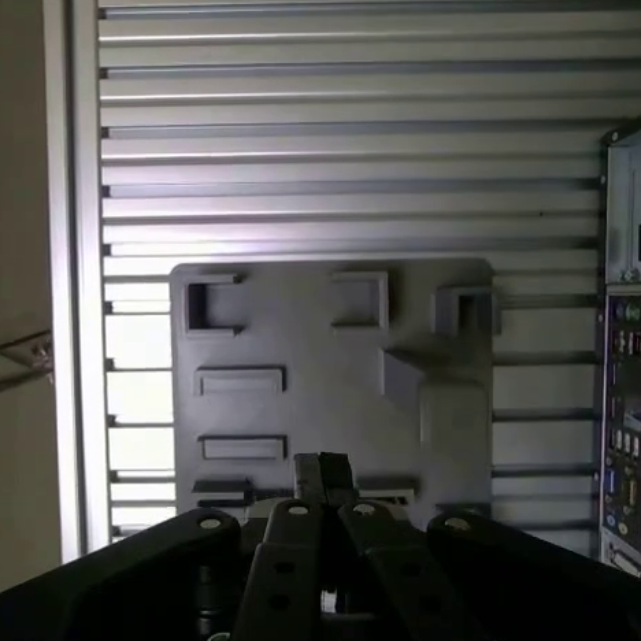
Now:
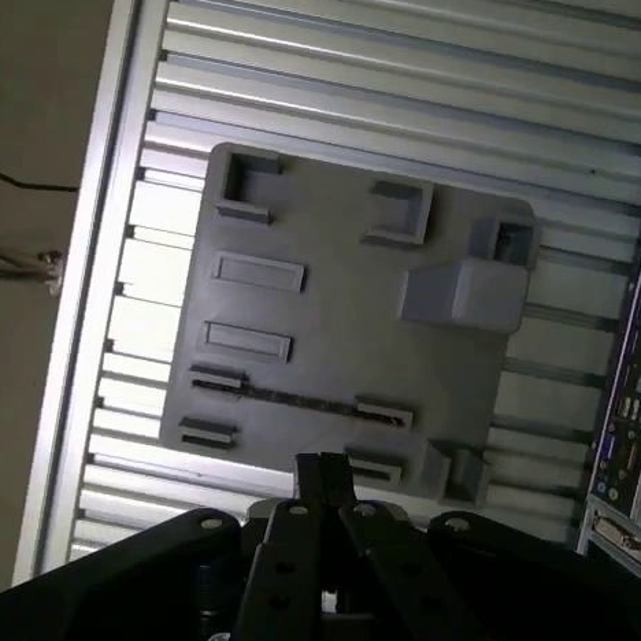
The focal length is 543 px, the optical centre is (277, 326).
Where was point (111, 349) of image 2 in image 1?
[116, 479]
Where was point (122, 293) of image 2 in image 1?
[115, 424]
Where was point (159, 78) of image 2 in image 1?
[106, 214]
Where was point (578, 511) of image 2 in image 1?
[595, 542]
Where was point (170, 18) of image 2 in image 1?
[104, 155]
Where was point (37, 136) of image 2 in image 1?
[8, 223]
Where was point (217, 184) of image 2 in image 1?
[181, 312]
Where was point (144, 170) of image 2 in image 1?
[110, 304]
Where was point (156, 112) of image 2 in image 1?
[110, 247]
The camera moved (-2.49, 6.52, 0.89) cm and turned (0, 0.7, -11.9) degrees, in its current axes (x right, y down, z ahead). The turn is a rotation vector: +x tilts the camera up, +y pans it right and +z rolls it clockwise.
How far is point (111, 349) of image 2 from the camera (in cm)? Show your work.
In image 1: (116, 479)
Lens distortion: small
Without the rotation = (116, 479) rotated by (0, -0.7, 11.9) degrees = (81, 442)
Parallax in y = 442 − 349 = 93 px
Pixels from centre = 442 − 326 = 116 px
Depth = (focal length × move down − pixels from centre × move ahead) ÷ parallax = (543 × 6.52 − 116 × 0.89) ÷ 93 = (3540.36 − 103.24) ÷ 93 = 3437.12 ÷ 93 = 37.0 cm
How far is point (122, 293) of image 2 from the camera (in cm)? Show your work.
In image 1: (115, 424)
Lens distortion: small
Without the rotation = (115, 424) rotated by (0, -0.7, 11.9) degrees = (91, 388)
Parallax in y = 388 − 293 = 95 px
Pixels from centre = 388 − 326 = 62 px
Depth = (focal length × move down − pixels from centre × move ahead) ÷ parallax = (543 × 6.52 − 62 × 0.89) ÷ 95 = (3540.36 − 55.18) ÷ 95 = 3485.18 ÷ 95 = 36.7 cm
